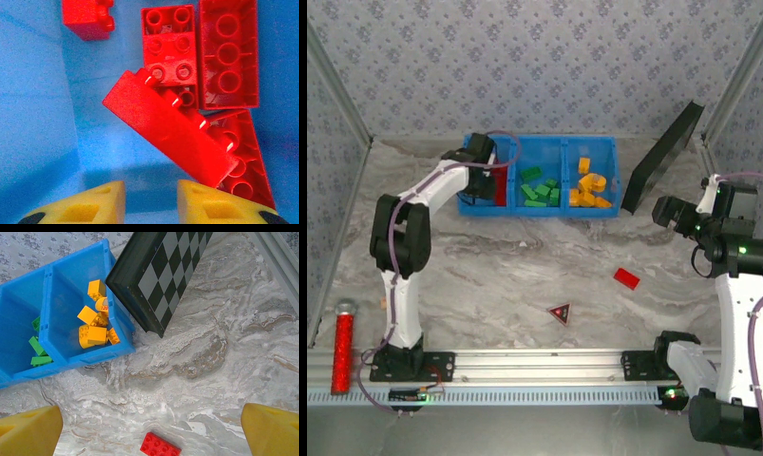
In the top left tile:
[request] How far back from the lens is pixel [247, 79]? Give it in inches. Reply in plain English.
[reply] The depth of pixel [247, 79] is 4.9 in.
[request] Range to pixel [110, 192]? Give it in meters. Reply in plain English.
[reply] The estimated depth of pixel [110, 192] from the camera is 0.076 m.
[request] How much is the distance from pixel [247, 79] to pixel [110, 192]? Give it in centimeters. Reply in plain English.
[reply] Taking depth into account, pixel [247, 79] and pixel [110, 192] are 10.1 cm apart.
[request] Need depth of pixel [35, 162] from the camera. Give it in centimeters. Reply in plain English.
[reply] Relative to the camera, pixel [35, 162] sits at a depth of 10.0 cm.
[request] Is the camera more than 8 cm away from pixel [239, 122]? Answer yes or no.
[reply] yes
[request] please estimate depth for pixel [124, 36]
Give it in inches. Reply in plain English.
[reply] Pixel [124, 36] sits 5.6 in from the camera.
